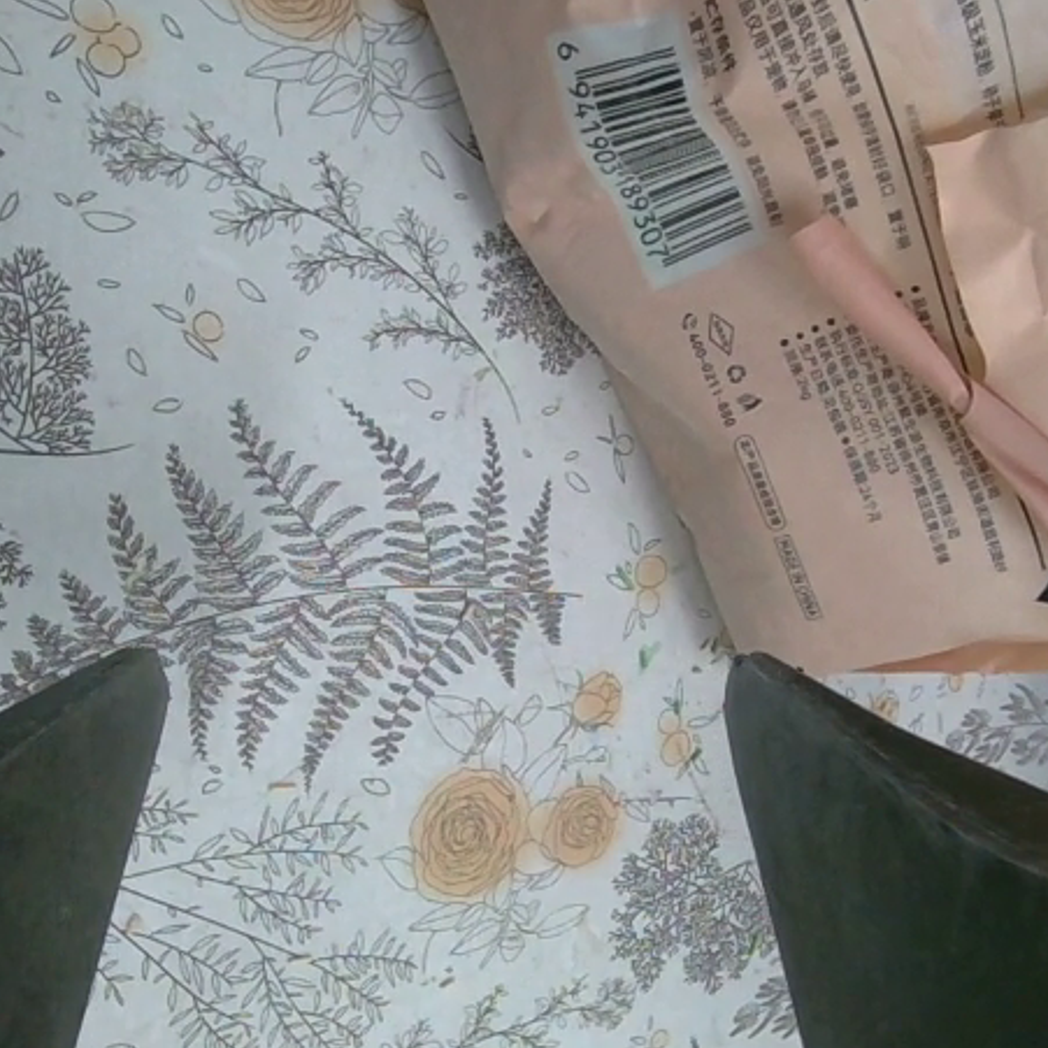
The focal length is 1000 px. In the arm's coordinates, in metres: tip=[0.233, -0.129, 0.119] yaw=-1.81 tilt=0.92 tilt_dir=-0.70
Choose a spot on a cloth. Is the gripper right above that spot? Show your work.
Cloth: at (26, 349)
Going straight down, the gripper lands at: (218, 585)
Gap right in the image ≈ -0.043 m
Gap up in the image ≈ 0.055 m
Image right, in the arm's axes = (cos(yaw), sin(yaw)) = (cos(-1.81), sin(-1.81)) = (-0.237, -0.972)
Image up, in the arm's axes = (-sin(yaw), cos(yaw)) = (0.972, -0.237)
Move = gap right × image right + gap up × image up = -0.043 × (-0.237, -0.972) + 0.055 × (0.972, -0.237) = (0.064, 0.029) m
Target = tip + move = (0.233, -0.129) + (0.064, 0.029) = (0.297, -0.100) m
Distance to move = √(0.064² + 0.029²) = 0.070 m
Lined up (within 0.02 m)? 0.070 ≥ 0.02, so no
